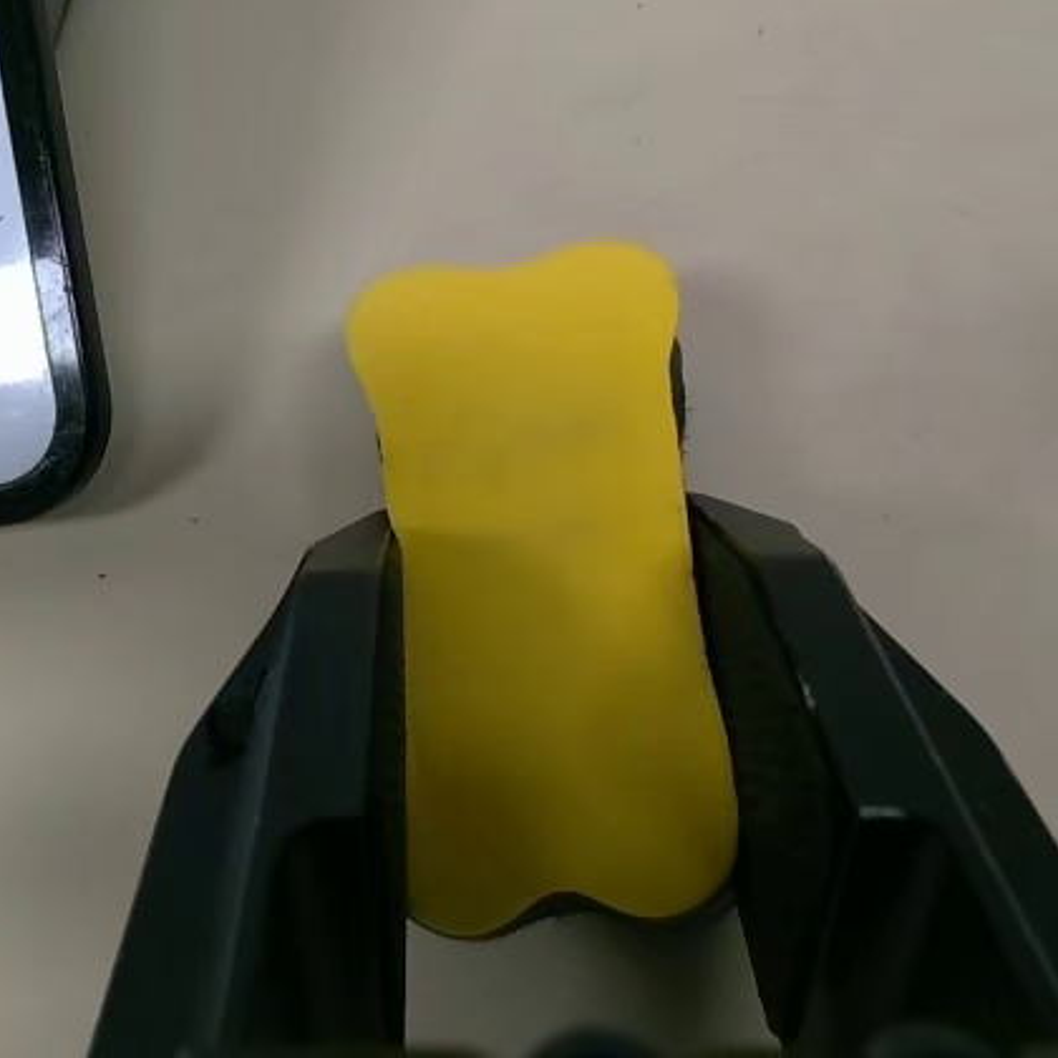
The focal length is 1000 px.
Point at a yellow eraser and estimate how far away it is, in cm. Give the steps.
Location: (565, 731)
Edges: (508, 268), (577, 894)
Size in pixels = sqrt((577 - 508)^2 + (894 - 268)^2) = 630 px
True size: about 5.8 cm
Distance from the camera = focal length * true size / size in pixels = 1000 * 5.8 / 630 = 9.2 cm
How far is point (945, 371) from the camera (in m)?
0.10
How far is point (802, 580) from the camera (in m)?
0.08
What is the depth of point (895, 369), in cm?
10.6
